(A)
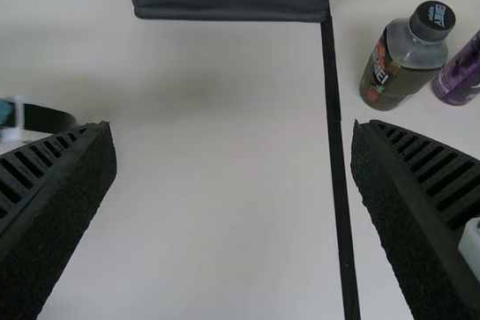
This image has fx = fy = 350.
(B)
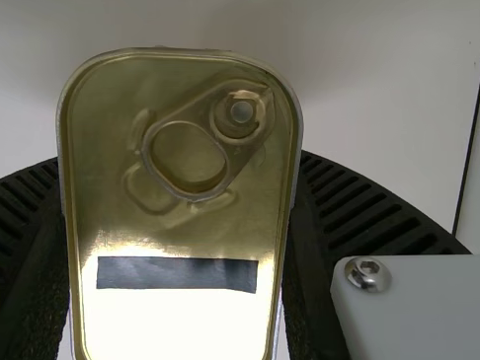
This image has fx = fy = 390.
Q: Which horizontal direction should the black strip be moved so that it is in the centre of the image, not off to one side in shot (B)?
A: Right
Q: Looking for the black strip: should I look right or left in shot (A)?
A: Right
